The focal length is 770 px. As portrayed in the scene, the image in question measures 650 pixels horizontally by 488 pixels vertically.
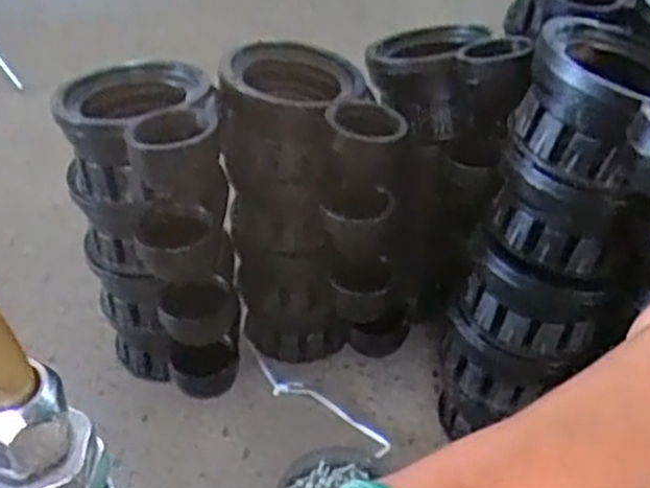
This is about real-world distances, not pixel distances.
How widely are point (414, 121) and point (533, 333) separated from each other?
263 millimetres

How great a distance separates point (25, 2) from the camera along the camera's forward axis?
1.628 meters

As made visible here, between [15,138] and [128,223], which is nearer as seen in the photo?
[128,223]

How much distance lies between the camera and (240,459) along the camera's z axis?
2.792 ft

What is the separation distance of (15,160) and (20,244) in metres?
0.153

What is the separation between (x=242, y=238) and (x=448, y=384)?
26.9 cm

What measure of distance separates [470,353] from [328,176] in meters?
0.225

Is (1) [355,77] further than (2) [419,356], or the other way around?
(2) [419,356]

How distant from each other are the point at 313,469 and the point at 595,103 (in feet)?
1.549

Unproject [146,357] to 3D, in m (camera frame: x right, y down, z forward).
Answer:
(-0.203, 0.129, 0.883)

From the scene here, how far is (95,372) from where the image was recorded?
94.3cm

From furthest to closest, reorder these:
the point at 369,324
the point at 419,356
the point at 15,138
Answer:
the point at 15,138, the point at 419,356, the point at 369,324

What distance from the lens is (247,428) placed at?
2.869 feet

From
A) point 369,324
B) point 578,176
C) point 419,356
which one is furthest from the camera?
point 419,356

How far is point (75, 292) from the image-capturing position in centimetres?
102.2

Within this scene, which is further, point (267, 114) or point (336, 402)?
point (336, 402)

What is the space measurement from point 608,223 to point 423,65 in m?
0.256

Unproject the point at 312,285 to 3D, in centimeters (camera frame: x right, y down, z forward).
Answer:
(-1.3, 4.5, 83.6)

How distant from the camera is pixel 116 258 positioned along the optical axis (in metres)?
0.778

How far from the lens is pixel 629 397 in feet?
0.884

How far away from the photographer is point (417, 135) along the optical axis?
0.809 m

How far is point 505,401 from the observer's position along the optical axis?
77.4 cm

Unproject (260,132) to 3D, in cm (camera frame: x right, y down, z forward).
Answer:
(-6.3, -10.8, 75.2)
